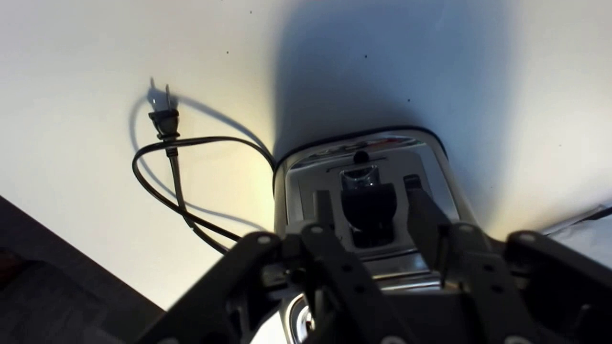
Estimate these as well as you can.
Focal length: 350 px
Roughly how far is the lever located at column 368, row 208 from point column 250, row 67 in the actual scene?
0.176 m
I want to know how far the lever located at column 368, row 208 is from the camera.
0.252 m
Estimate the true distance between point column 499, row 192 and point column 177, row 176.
0.361 m
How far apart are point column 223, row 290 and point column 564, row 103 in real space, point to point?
0.385 m
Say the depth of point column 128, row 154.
0.378 m
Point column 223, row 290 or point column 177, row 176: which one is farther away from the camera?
point column 177, row 176
